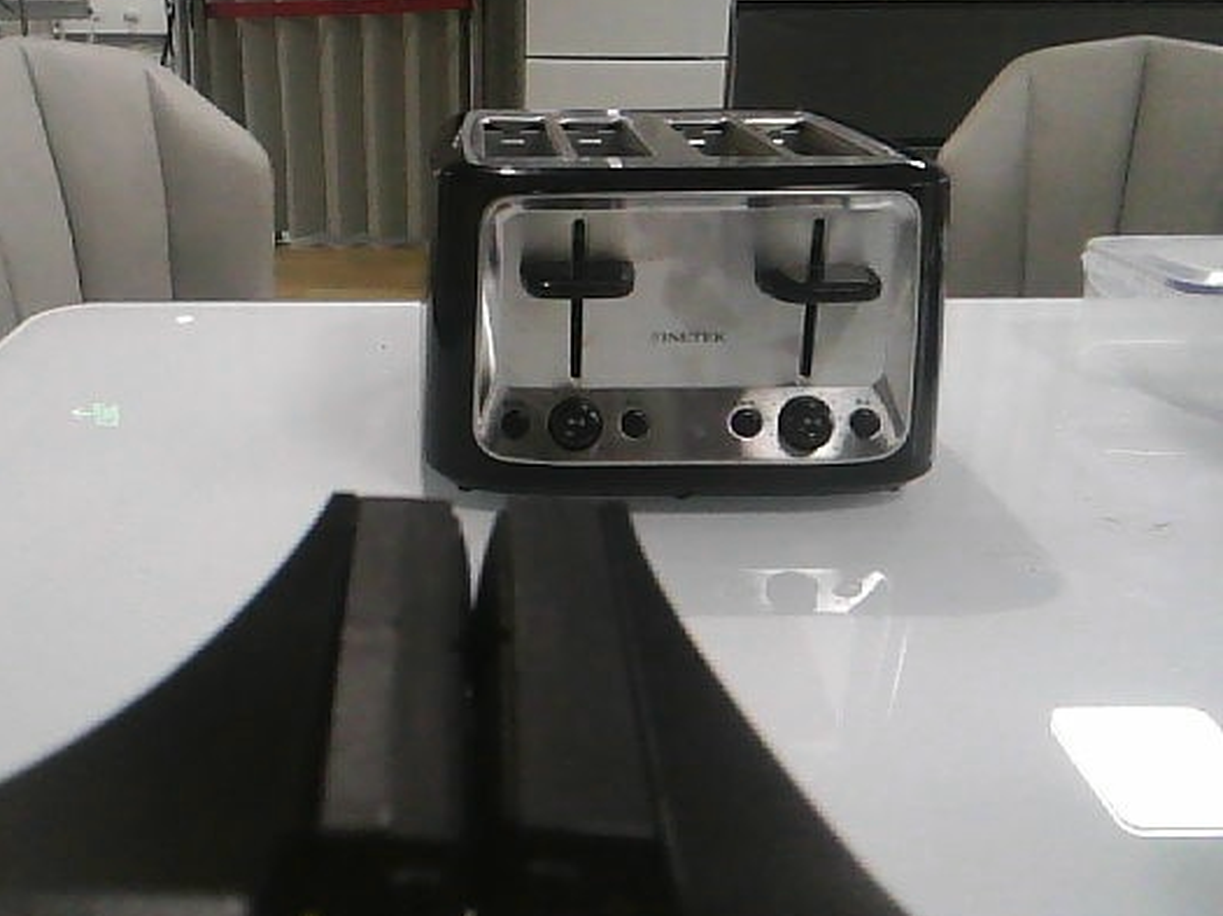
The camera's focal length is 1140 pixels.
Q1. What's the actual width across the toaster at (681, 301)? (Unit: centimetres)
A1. about 25.1 cm

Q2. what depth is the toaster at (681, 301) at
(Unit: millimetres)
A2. about 561 mm

